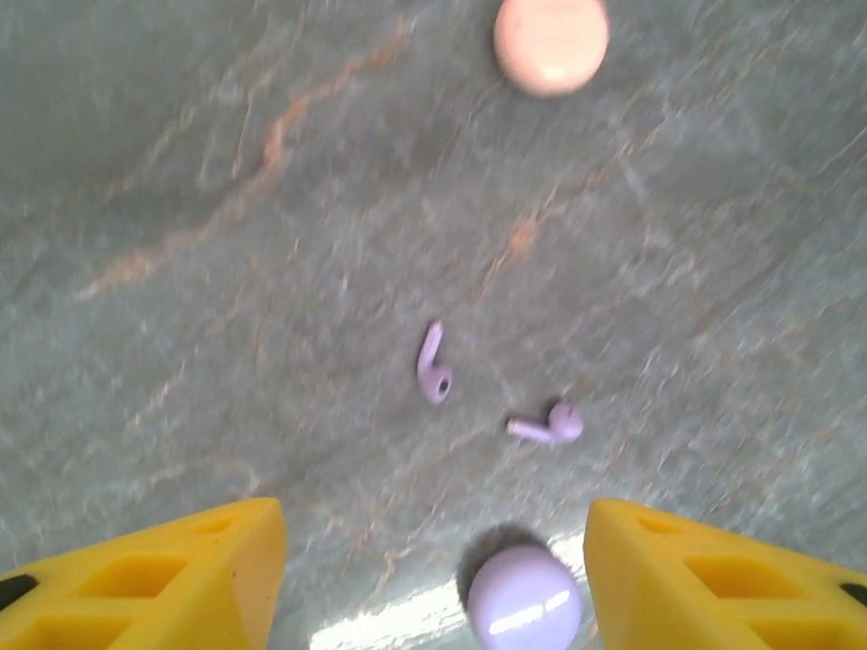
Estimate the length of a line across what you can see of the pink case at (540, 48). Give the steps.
Physical span ≈ 4.8 cm
Opposite edges: (495, 48), (606, 48)
Span in pixels = 606 − 495 = 111 px
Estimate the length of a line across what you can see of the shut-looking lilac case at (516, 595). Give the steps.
Physical span ≈ 5.0 cm
Opposite edges: (466, 595), (581, 595)
Span in pixels = 581 − 466 = 115 px
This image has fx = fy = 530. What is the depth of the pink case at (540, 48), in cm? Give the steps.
Depth = focal length × physical span / span in pixels = 530 × 4.8 / 111 = 22.9 cm
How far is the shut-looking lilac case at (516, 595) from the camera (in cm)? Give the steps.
Depth = focal length × physical span / span in pixels = 530 × 5.0 / 115 = 23.0 cm
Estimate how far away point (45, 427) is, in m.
0.208
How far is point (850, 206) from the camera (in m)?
0.269
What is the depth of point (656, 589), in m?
0.065
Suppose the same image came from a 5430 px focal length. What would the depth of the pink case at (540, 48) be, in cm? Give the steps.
Depth = focal length × physical span / span in pixels = 5430 × 4.8 / 111 = 234.8 cm
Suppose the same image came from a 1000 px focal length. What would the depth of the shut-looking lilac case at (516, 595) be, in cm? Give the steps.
Depth = focal length × physical span / span in pixels = 1000 × 5.0 / 115 = 43.5 cm
